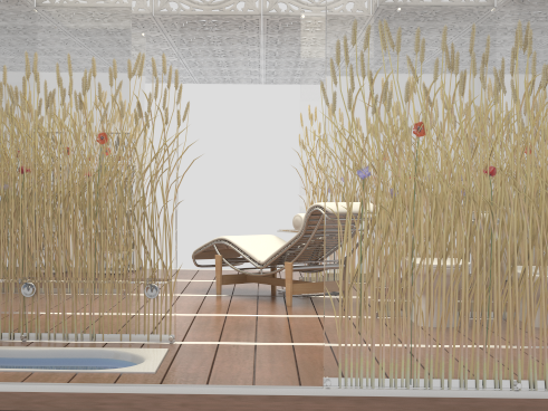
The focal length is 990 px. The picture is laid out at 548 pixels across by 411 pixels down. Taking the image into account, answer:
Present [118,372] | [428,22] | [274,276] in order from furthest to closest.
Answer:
[274,276], [118,372], [428,22]

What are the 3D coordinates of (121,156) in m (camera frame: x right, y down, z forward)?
(-0.91, -0.29, 5.86)

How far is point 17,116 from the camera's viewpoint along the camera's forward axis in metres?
5.85

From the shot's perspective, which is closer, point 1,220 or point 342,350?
point 342,350

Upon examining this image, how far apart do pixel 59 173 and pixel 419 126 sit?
2.31 metres

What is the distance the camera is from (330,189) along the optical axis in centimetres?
462

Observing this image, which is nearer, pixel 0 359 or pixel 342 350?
pixel 342 350

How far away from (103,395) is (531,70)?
2.51 meters

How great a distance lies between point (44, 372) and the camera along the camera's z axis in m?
4.95

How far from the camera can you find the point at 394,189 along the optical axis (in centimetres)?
463

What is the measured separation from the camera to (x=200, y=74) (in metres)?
16.7

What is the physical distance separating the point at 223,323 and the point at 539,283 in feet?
8.90

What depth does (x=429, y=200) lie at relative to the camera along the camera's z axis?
4.63 m

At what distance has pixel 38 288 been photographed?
5871 millimetres

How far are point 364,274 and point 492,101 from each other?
1.00m

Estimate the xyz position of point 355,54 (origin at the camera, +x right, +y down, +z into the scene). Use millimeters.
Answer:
(382, -709, 4614)

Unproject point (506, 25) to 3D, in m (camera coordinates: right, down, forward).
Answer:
(1.09, -0.84, 4.62)

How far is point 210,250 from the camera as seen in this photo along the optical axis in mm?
8785

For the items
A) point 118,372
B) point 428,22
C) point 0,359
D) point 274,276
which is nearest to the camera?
point 428,22

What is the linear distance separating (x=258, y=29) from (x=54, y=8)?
242 inches

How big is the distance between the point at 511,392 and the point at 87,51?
3.07 meters

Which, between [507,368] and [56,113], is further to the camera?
[56,113]

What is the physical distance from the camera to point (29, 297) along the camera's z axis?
587cm
